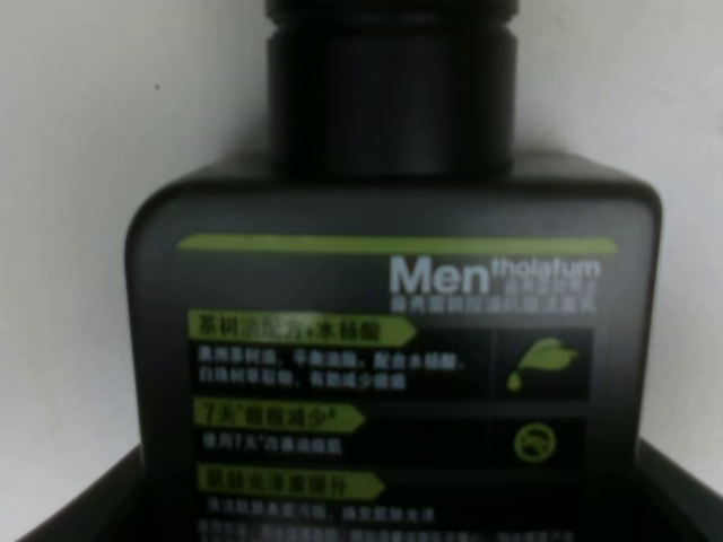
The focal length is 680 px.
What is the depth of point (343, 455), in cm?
7.7
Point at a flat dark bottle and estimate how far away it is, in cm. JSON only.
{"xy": [390, 361], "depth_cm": 7.3}
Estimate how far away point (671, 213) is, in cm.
10.9
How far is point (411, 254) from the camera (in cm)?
7.1
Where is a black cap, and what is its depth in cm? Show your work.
Position in the image: (394, 92)
Opposite edges: (268, 89), (514, 89)
Size in the image = 514 - 268 = 246 px
Actual size: about 2.9 cm
Depth = focal length * actual size / size in the image = 680 * 2.9 / 246 = 8.0 cm
